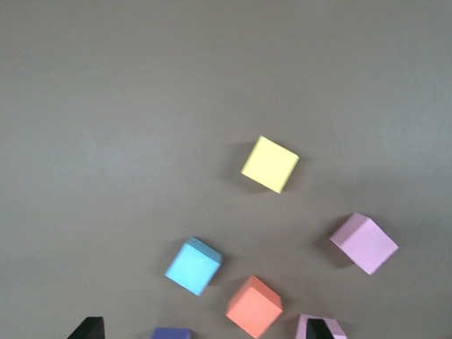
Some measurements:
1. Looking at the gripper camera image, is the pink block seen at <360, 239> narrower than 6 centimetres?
no
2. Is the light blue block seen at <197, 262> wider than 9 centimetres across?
no
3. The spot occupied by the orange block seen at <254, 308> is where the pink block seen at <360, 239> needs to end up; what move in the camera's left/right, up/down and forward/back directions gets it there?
left: 15.4 centimetres / down: 10.7 centimetres / forward: 2.0 centimetres
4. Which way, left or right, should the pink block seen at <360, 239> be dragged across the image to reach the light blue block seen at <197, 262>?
left
